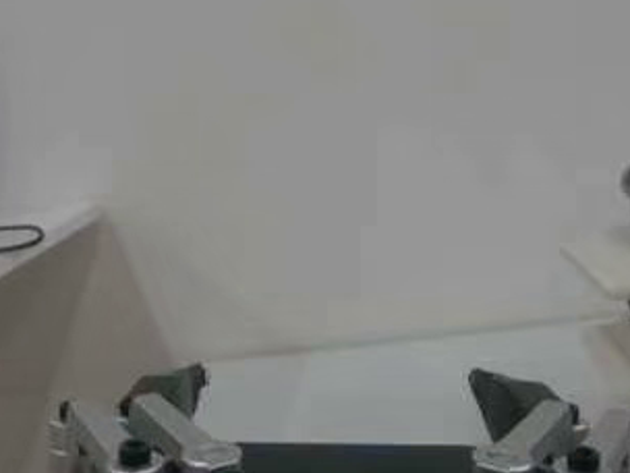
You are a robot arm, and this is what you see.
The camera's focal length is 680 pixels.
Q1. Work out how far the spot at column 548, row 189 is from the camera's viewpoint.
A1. Estimated at 27.8 inches.

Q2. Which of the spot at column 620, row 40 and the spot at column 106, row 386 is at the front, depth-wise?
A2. The spot at column 620, row 40 is closer to the camera.

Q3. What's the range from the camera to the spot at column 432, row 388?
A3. Maybe 25.5 inches.

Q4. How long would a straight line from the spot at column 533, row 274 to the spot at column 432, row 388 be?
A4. Roughly 7.1 inches in a straight line.

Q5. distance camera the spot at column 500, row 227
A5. Estimated at 28.5 inches.

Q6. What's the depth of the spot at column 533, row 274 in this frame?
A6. It's 28.7 inches away.

